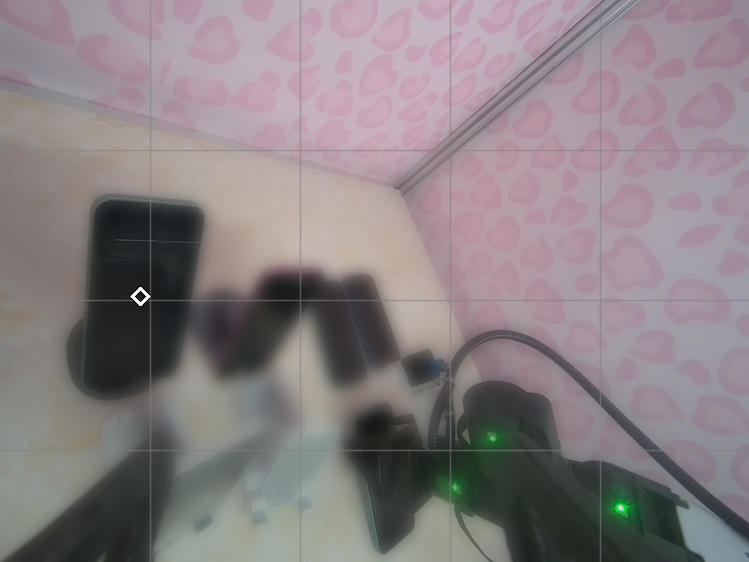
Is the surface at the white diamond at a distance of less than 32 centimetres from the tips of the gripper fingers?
Yes
